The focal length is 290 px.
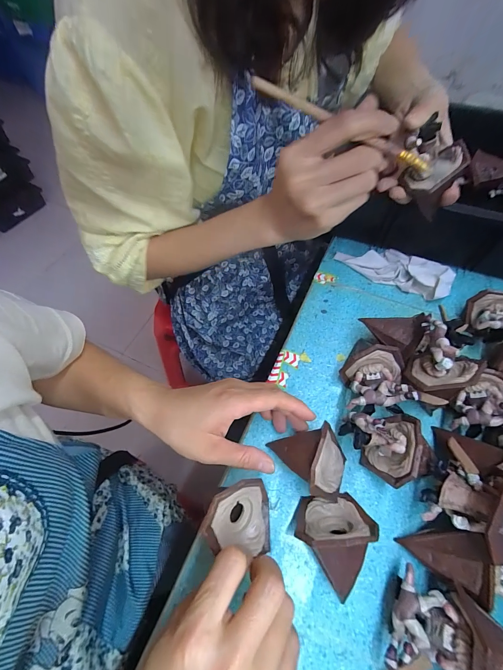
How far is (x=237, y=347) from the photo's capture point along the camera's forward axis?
509 mm

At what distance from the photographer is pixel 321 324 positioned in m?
0.38

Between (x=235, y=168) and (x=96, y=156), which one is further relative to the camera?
(x=235, y=168)

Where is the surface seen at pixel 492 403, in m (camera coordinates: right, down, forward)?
(0.229, 0.065, 0.273)

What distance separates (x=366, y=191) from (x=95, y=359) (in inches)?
12.31

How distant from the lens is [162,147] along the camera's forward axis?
0.25 m

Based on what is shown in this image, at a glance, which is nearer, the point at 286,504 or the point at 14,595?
the point at 14,595

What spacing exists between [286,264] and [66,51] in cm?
40.9

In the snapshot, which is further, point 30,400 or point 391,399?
point 391,399

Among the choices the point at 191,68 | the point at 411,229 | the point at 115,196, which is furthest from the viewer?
the point at 411,229

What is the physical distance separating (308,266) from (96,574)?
0.56m

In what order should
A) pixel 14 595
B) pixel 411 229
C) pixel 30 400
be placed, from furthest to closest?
pixel 411 229 → pixel 30 400 → pixel 14 595

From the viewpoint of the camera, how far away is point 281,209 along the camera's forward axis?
248mm

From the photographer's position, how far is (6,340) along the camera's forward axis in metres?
0.20

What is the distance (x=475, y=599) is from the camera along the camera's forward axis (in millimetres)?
210

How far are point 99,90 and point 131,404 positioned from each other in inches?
9.79

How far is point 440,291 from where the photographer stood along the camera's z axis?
1.246ft

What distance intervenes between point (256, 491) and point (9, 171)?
2.14 metres

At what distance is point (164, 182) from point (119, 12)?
0.11 m

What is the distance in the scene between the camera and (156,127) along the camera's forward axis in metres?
0.24

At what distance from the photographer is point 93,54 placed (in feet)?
0.63

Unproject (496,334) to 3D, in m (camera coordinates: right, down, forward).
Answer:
(0.279, 0.000, 0.328)

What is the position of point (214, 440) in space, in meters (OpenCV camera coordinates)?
(-0.032, 0.090, 0.247)
